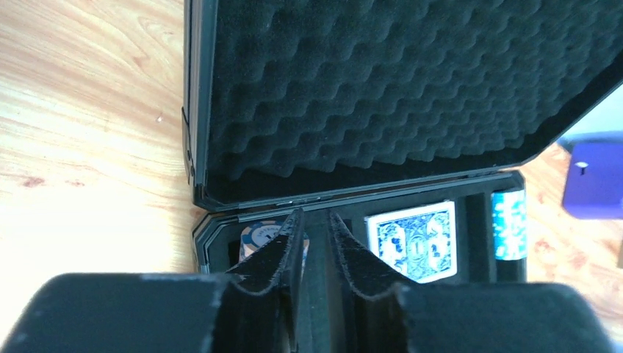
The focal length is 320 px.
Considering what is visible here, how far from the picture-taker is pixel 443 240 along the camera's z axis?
0.890ft

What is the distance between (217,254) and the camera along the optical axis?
192 mm

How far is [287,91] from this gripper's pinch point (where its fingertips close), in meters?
0.065

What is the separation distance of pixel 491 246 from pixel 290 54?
0.280m

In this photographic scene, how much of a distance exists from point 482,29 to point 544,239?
1.332 ft

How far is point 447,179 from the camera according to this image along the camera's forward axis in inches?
11.11

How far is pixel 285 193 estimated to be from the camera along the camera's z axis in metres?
0.204

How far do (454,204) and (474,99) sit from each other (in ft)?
0.349

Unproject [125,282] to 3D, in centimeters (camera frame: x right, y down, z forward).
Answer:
(-2.1, 1.1, 3.4)

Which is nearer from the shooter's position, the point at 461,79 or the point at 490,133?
the point at 461,79

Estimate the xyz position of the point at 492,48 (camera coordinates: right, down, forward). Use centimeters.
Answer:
(10.8, -8.1, 19.3)

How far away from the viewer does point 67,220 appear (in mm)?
199

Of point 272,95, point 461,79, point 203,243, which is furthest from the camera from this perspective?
point 461,79

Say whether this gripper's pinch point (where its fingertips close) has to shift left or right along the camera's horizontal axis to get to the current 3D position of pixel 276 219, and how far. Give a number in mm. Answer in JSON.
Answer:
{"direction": "left", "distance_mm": 25}

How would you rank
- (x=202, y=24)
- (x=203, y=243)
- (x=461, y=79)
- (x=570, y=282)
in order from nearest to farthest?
(x=202, y=24) < (x=203, y=243) < (x=461, y=79) < (x=570, y=282)

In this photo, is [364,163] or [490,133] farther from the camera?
[490,133]

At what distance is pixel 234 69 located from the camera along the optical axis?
13.9 centimetres

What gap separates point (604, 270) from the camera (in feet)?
1.809

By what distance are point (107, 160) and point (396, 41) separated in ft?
0.636

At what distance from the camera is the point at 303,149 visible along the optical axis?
202 mm

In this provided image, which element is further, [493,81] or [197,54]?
[493,81]

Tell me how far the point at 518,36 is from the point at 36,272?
32.9cm

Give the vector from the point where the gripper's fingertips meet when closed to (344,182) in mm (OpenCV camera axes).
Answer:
(21, -15, 77)

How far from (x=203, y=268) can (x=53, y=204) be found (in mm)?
103

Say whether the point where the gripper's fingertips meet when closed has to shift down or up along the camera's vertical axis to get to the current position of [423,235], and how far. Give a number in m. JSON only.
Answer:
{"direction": "down", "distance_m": 0.029}

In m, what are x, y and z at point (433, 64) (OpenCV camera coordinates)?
(0.069, -0.068, 0.188)

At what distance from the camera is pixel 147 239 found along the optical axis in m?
0.221
